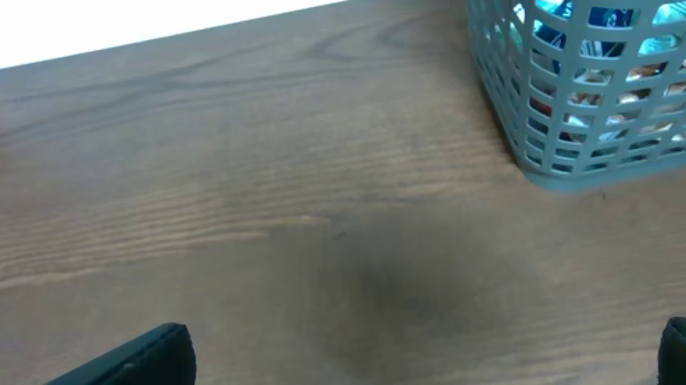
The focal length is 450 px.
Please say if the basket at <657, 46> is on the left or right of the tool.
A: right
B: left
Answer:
A
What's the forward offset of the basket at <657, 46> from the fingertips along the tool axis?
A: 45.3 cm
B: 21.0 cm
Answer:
B
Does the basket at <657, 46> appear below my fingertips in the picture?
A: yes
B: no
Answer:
B
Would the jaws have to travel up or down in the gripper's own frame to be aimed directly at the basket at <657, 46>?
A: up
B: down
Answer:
A
